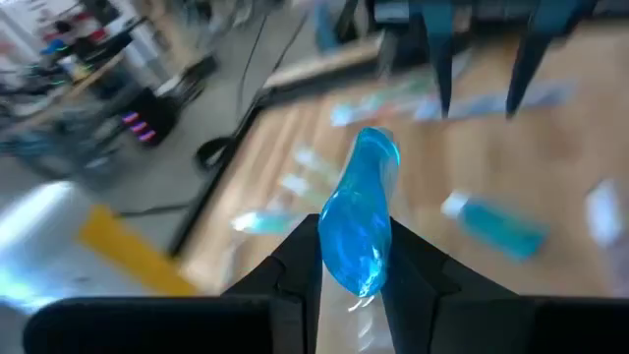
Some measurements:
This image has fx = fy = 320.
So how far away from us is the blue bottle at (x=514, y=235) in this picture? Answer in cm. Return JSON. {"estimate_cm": 30.4}
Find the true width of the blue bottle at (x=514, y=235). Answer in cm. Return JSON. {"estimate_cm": 3.7}
